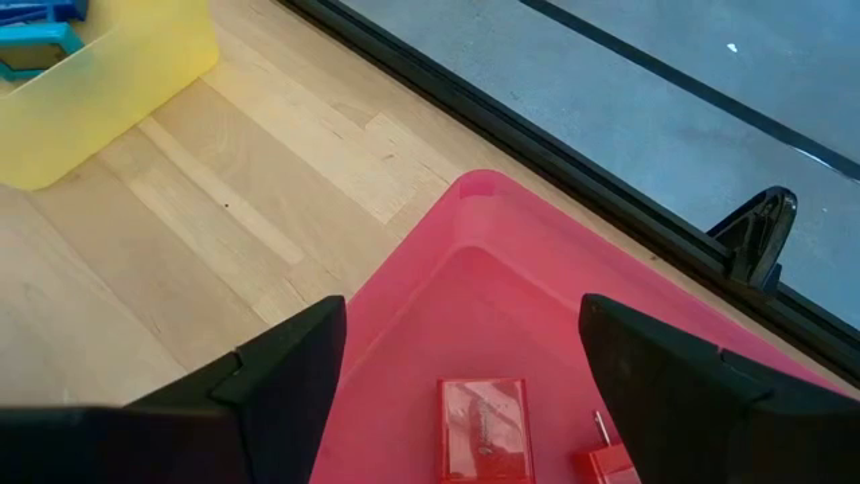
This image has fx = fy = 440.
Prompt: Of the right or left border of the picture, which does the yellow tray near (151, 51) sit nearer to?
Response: Left

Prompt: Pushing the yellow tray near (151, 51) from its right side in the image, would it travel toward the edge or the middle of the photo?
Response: The edge

